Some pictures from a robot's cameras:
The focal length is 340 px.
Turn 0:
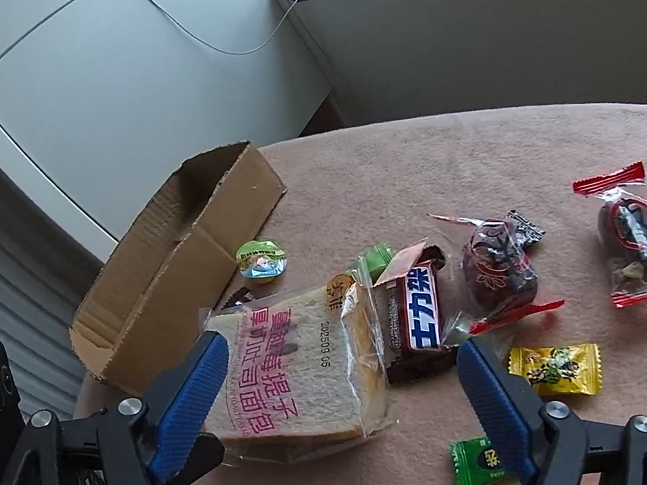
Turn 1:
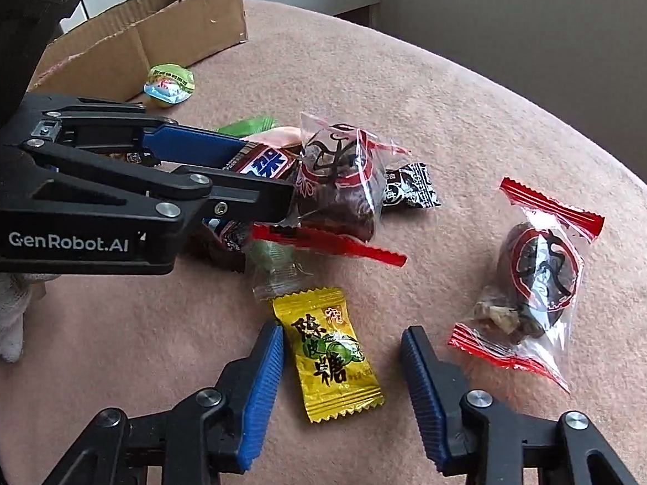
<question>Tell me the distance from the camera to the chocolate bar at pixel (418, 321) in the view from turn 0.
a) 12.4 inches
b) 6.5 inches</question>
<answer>b</answer>
